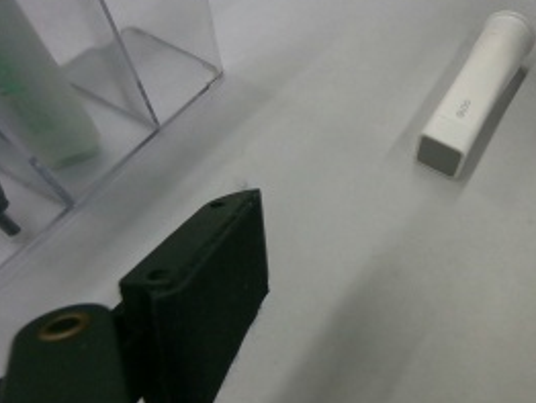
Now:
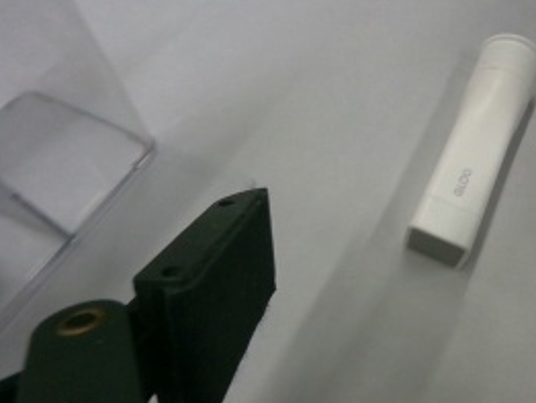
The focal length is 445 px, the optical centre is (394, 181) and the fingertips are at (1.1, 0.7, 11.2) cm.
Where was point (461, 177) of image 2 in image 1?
[462, 105]
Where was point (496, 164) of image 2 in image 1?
[490, 102]
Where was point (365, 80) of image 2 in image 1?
[390, 43]
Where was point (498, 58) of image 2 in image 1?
[498, 27]
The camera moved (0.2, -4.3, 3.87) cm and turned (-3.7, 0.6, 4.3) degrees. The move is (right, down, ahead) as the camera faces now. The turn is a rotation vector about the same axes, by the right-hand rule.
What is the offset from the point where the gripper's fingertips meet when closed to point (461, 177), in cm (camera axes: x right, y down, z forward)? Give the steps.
Same point in image 1: (462, 105)
Lens distortion: small
Without the rotation = (462, 105) rotated by (3.7, -0.6, -4.3) degrees = (451, 70)
Parallax in y = 70 - 177 = -107 px
Pixels from centre = 70 - 181 = -111 px
Depth = (focal length * move down - pixels from centre * move ahead) / parallax = (445 * (-4.3) - (-111) * 3.87) / (-107) = (-1913.5 - (-429.57)) / (-107) = -1483.93 / (-107) = 13.9 cm
Right of the camera = (x - centre x) * depth / focal length = (461 - 394) * 13.9 / 445 = 2.1 cm
Down from the camera = (y - centre y) * depth / focal length = (177 - 181) * 13.9 / 445 = -0.1 cm
Offset = (right, down, depth) - fingertips = (2.1, -0.1, 13.9) - (1.1, 0.7, 11.2) = (1.0, -0.8, 2.7) cm
If I closed now, would that point be between the fingertips? no
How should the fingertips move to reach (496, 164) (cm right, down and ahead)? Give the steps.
Same point in image 1: (490, 102)
Lens distortion: small
Without the rotation = (490, 102) rotated by (3.7, -0.6, -4.3) degrees = (479, 65)
Parallax in y = 65 - 164 = -99 px
Pixels from centre = 65 - 181 = -116 px
Depth = (focal length * move down - pixels from centre * move ahead) / parallax = (445 * (-4.3) - (-116) * 3.87) / (-99) = (-1913.5 - (-448.92)) / (-99) = -1464.58 / (-99) = 14.8 cm
Right of the camera = (x - centre x) * depth / focal length = (496 - 394) * 14.8 / 445 = 3.4 cm
Down from the camera = (y - centre y) * depth / focal length = (164 - 181) * 14.8 / 445 = -0.6 cm
Offset = (right, down, depth) - fingertips = (3.4, -0.6, 14.8) - (1.1, 0.7, 11.2) = (2.3, -1.3, 3.6) cm
If I closed now, would that point be between the fingertips? no
